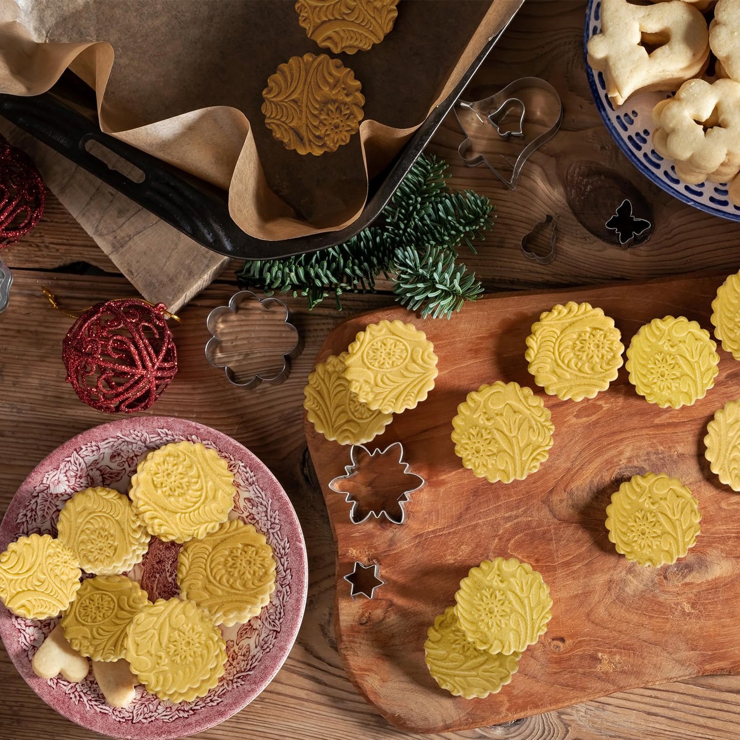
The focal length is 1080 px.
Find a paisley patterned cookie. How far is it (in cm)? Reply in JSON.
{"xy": [228, 573], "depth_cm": 66.3}
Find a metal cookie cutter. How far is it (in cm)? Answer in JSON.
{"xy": [513, 120], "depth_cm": 67.4}
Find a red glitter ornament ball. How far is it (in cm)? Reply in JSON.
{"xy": [121, 356], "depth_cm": 64.3}
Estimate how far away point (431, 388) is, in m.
0.66
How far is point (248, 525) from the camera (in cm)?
66.8
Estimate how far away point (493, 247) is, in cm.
68.0
